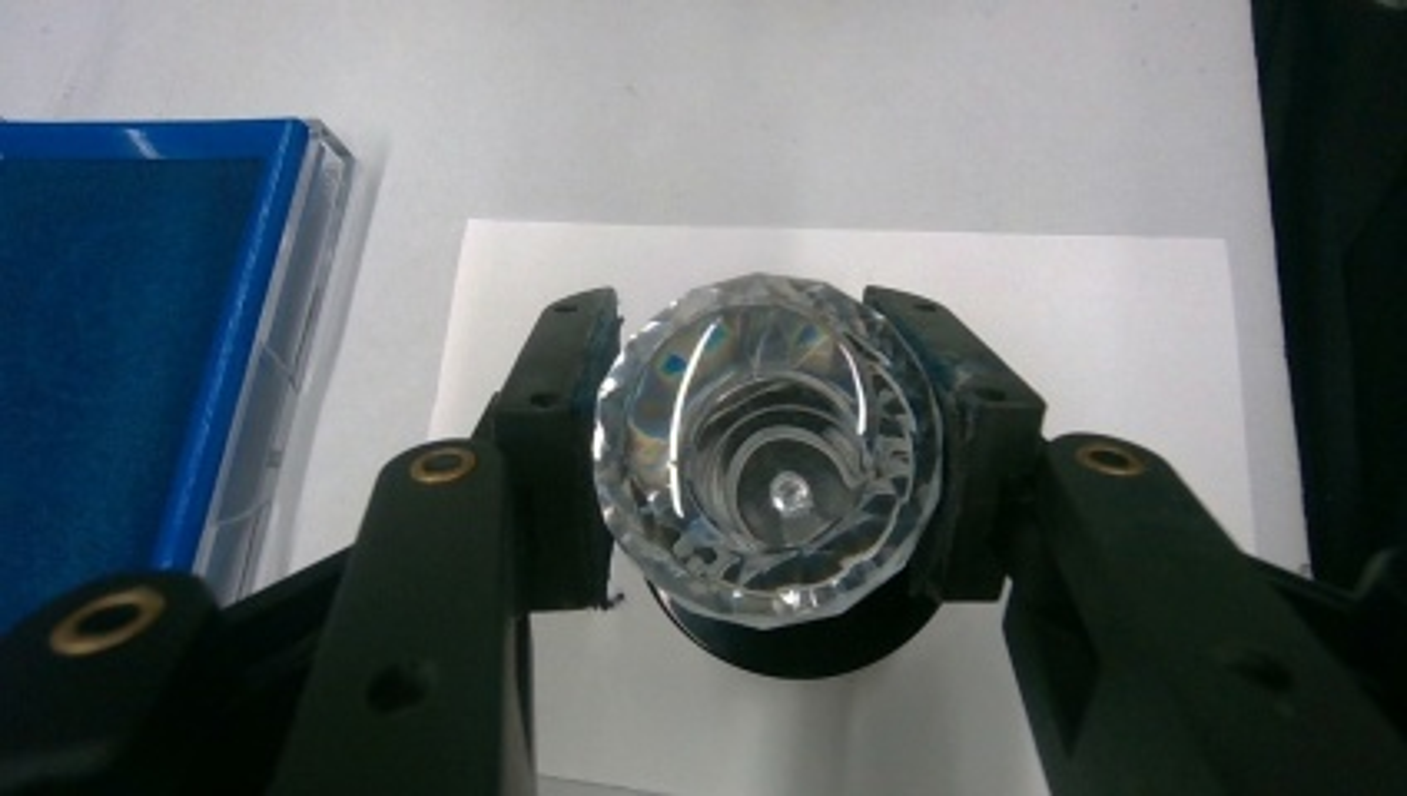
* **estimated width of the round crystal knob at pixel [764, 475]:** 4.0 centimetres
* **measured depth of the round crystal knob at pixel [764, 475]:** 8.7 centimetres
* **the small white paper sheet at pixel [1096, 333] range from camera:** 13.0 centimetres
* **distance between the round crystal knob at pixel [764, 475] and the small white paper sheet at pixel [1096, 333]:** 8.0 centimetres
